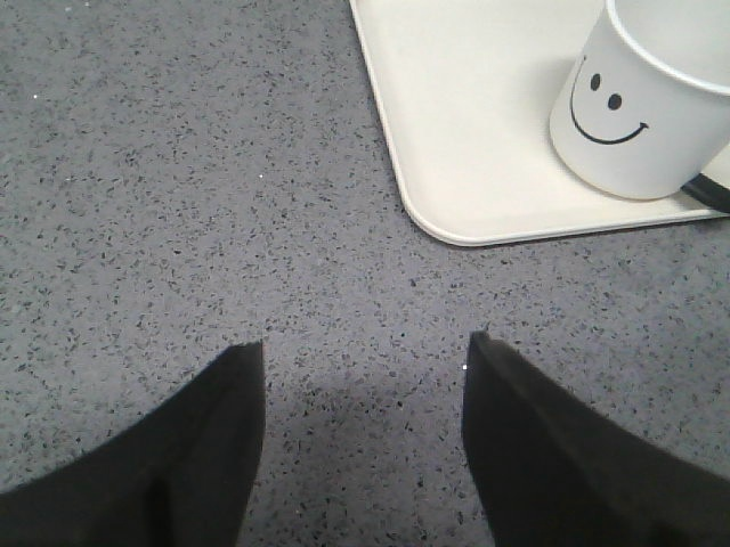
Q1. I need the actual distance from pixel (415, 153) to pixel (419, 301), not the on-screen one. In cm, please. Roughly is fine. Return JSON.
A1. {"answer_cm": 9}

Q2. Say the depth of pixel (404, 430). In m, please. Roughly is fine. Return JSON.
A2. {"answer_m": 0.24}

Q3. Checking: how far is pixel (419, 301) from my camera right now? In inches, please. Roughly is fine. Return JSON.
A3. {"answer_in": 11}

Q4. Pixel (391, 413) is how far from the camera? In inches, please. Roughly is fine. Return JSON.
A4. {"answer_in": 10}

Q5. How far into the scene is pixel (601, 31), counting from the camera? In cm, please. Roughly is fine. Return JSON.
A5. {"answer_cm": 26}

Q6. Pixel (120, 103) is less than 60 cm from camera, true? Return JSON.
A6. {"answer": true}

